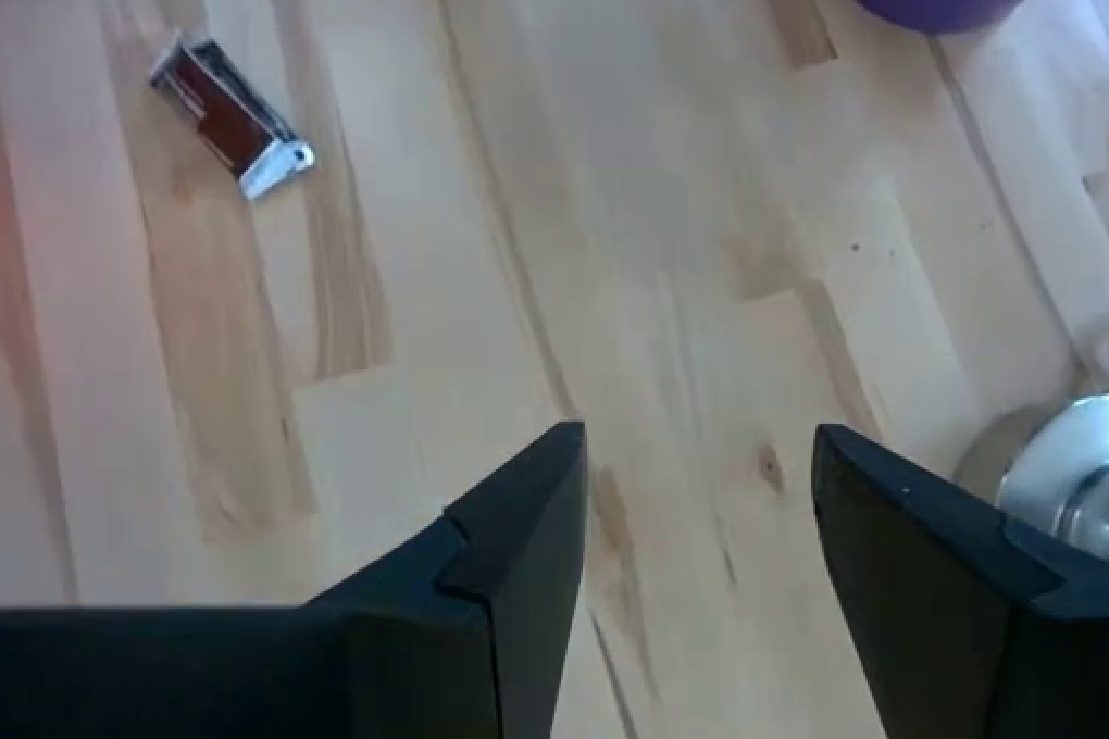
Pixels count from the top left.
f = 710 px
The loose brown bar measures 28 millimeters across.
Based on the photo, the length of the loose brown bar is estimated at 74 millimeters.
Judging by eye, the loose brown bar is 284 millimeters from the camera.
